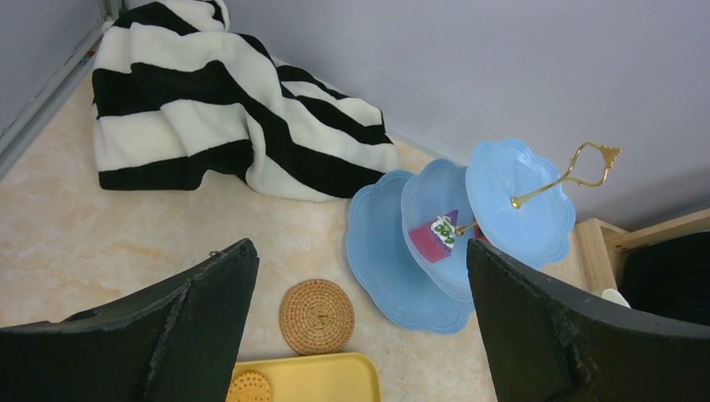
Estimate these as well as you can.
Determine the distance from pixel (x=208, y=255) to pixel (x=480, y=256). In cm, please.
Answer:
37.7
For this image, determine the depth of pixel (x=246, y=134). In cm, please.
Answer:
44.2
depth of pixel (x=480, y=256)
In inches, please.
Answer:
5.2
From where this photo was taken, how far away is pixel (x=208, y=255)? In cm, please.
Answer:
43.1
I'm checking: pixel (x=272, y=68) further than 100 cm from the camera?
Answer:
nope
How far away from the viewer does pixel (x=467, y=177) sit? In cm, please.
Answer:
38.2
